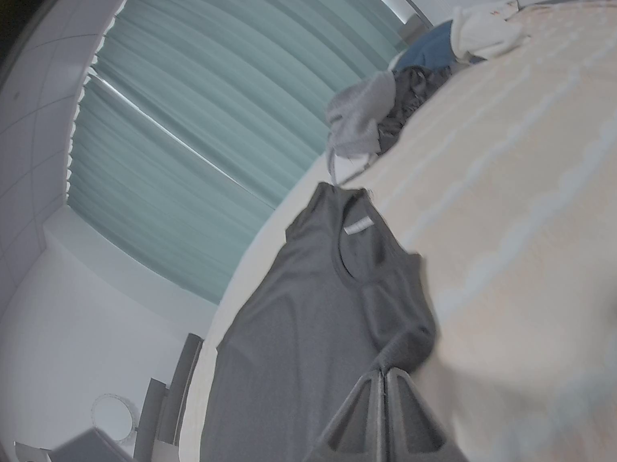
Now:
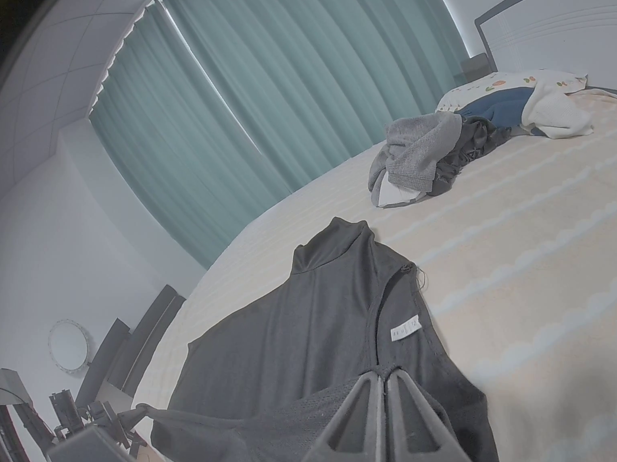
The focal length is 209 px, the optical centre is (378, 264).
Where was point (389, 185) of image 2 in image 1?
[340, 160]
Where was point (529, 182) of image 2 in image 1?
[471, 102]
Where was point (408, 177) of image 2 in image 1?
[351, 144]
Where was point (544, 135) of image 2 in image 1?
[482, 59]
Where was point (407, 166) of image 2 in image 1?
[347, 134]
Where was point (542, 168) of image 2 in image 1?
[483, 86]
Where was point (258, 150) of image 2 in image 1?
[232, 179]
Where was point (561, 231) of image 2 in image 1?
[510, 127]
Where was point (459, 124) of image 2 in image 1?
[391, 78]
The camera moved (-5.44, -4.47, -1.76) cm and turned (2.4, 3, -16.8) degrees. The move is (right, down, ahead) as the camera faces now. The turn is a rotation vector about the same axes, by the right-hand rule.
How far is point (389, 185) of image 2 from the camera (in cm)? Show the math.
Match in image 1: (340, 160)
Lens distortion: too large to triangulate
Depth ≈ 39.1 cm
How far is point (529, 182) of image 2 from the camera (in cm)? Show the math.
Match in image 1: (471, 102)
Lens distortion: too large to triangulate
Depth ≈ 26.2 cm
